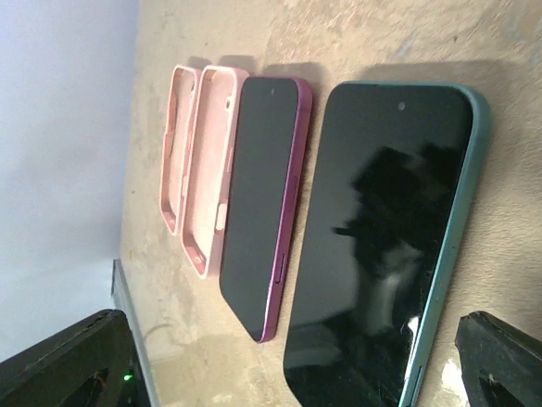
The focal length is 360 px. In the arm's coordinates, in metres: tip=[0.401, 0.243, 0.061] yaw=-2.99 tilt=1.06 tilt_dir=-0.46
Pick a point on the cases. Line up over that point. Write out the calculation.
Cases: at (212, 161)
Going straight down, the gripper lands at: (399, 311)
Gap right in the picture ~ -0.186 m
Gap up in the picture ~ 0.079 m
Picture right, in the arm's axes = (cos(yaw), sin(yaw)) = (cos(-2.99), sin(-2.99)) = (-0.989, -0.151)
Picture up, in the arm's axes = (-sin(yaw), cos(yaw)) = (0.151, -0.989)
Move = gap right * picture right + gap up * picture up = -0.186 * (-0.989, -0.151) + 0.079 * (0.151, -0.989) = (0.196, -0.050) m
New position = tip + move = (0.401, 0.243) + (0.196, -0.050) = (0.597, 0.193) m
Length of the move = sqrt(0.196**2 + (-0.050)**2) = 0.202 m
Lined up already (within 0.02 m)? 0.202 >= 0.02, so no
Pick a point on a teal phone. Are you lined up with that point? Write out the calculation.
Teal phone: at (384, 253)
Going straight down, the gripper lands at: (399, 311)
Gap right in the picture ~ -0.006 m
Gap up in the picture ~ 0.018 m
Picture right, in the arm's axes = (cos(yaw), sin(yaw)) = (cos(-2.99), sin(-2.99)) = (-0.989, -0.151)
Picture up, in the arm's axes = (-sin(yaw), cos(yaw)) = (0.151, -0.989)
Move = gap right * picture right + gap up * picture up = -0.006 * (-0.989, -0.151) + 0.018 * (0.151, -0.989) = (0.009, -0.017) m
New position = tip + move = (0.401, 0.243) + (0.009, -0.017) = (0.410, 0.226) m
Length of the move = sqrt(0.009**2 + (-0.017)**2) = 0.019 m
Lined up (within 0.02 m)? 0.019 < 0.02, so yes
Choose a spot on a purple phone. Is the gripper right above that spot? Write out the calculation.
Purple phone: at (264, 202)
Going straight down, the gripper lands at: (399, 311)
Gap right in the picture ~ -0.091 m
Gap up in the picture ~ 0.041 m
Picture right, in the arm's axes = (cos(yaw), sin(yaw)) = (cos(-2.99), sin(-2.99)) = (-0.989, -0.151)
Picture up, in the arm's axes = (-sin(yaw), cos(yaw)) = (0.151, -0.989)
Move = gap right * picture right + gap up * picture up = -0.091 * (-0.989, -0.151) + 0.041 * (0.151, -0.989) = (0.096, -0.027) m
New position = tip + move = (0.401, 0.243) + (0.096, -0.027) = (0.497, 0.216) m
Length of the move = sqrt(0.096**2 + (-0.027)**2) = 0.100 m
Lined up (within 0.02 m)? 0.100 >= 0.02, so no
